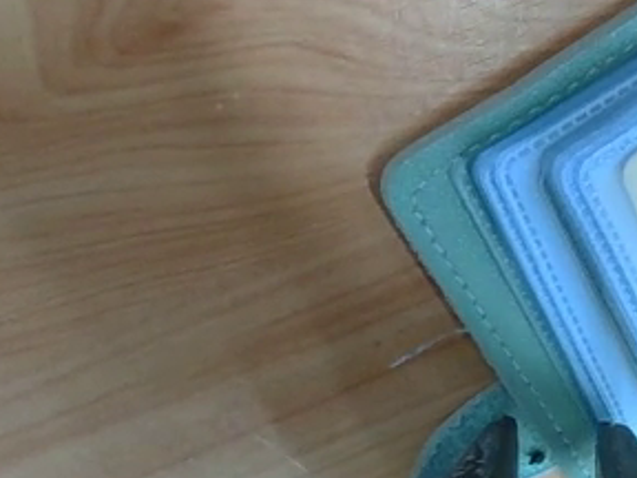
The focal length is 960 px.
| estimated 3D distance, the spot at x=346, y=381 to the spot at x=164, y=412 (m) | 0.024 |
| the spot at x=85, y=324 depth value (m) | 0.125 |
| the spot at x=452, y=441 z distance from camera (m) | 0.144 |
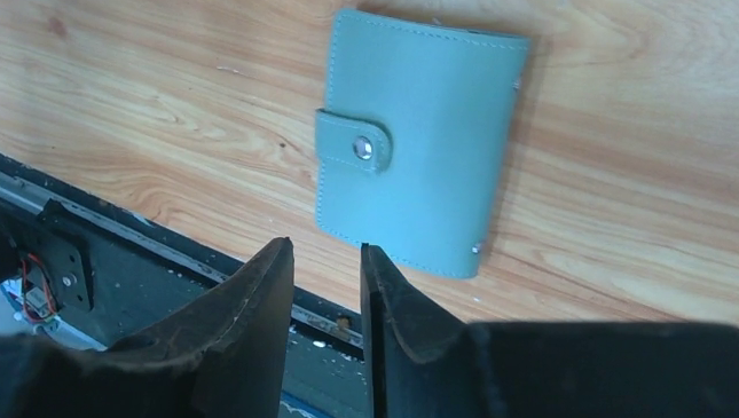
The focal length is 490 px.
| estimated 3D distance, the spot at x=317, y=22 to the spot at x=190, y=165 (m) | 0.124 |
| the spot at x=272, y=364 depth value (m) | 0.119 |
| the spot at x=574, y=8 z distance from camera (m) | 0.171 |
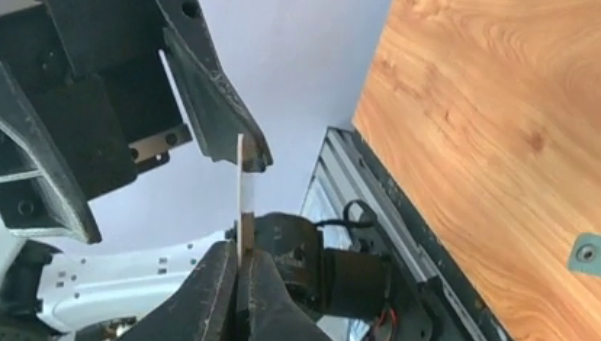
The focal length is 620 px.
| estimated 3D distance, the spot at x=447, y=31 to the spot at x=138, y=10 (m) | 0.374 |
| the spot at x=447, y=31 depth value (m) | 0.579 |
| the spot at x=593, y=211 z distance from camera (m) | 0.368 |
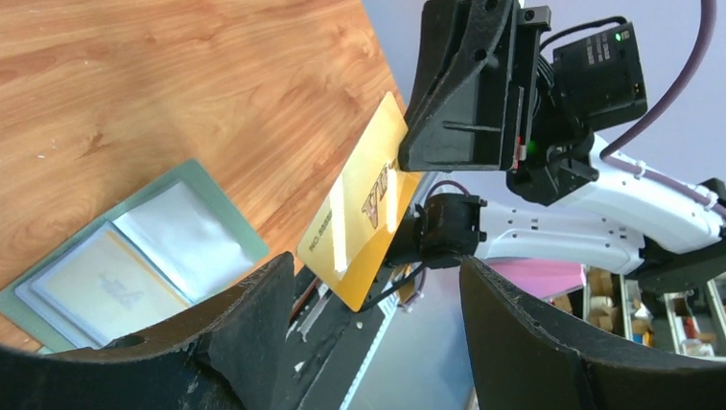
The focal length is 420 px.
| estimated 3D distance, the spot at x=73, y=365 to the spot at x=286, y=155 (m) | 0.440 |
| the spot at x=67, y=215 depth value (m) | 0.290 |
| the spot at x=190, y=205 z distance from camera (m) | 0.314 |
